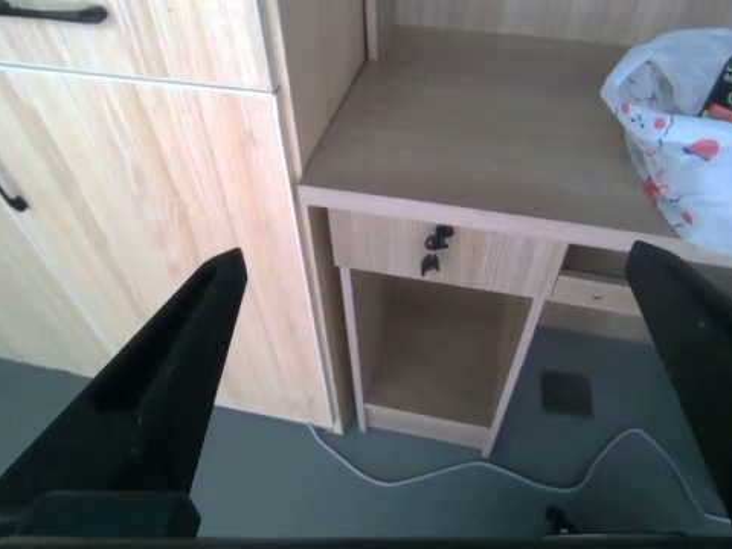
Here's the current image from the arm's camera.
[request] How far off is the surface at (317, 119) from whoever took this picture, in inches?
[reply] I'd estimate 22.4 in.
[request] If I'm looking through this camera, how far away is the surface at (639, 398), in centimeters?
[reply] That's 99.8 cm.
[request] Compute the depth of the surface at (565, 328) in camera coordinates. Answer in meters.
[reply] The depth is 1.106 m.
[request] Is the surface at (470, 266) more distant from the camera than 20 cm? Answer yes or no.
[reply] Yes
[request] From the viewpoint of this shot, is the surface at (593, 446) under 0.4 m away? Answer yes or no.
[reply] No
